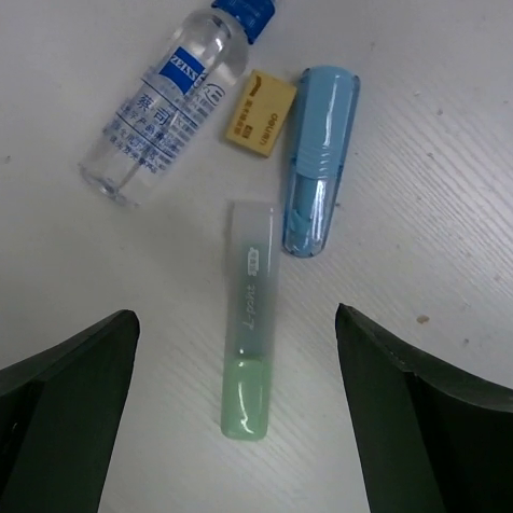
Prompt: Does nudging the bottle near <154, 124> on its left side, as the camera sees it, move it closer or farther, relative to the blue cap near <329, 88>?
Response: closer

Prompt: To guard the bottle near <154, 124> against a sideways collision with the blue cap near <329, 88>, on which side of the bottle near <154, 124> should a bumper go, right or left?
Response: right

